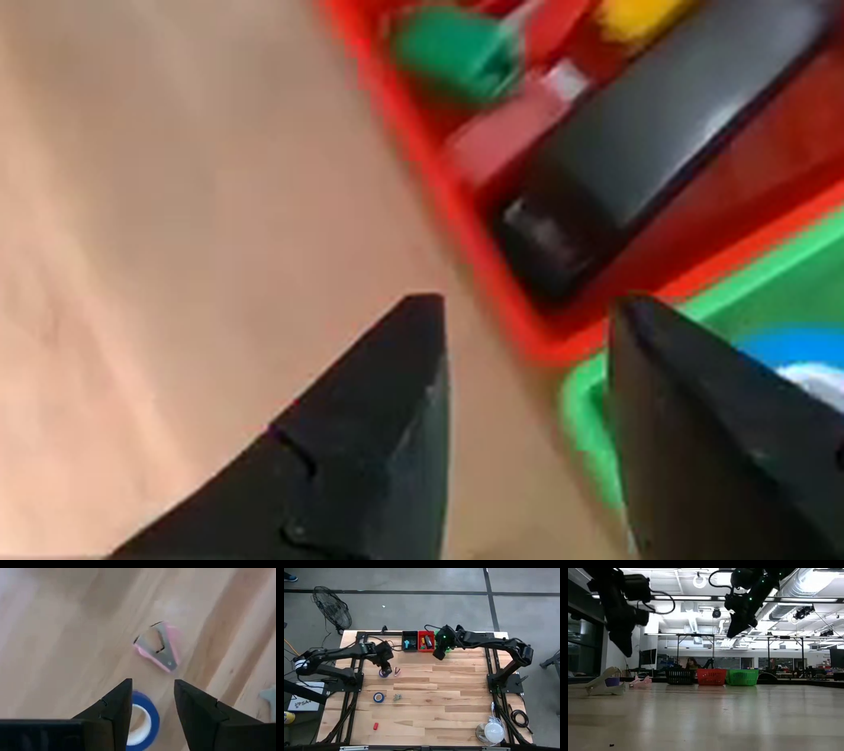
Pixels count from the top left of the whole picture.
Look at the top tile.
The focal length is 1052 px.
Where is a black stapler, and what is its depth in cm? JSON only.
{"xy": [677, 120], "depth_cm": 23.8}
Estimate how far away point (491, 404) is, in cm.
26.9
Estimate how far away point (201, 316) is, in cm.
27.1
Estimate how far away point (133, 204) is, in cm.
27.9
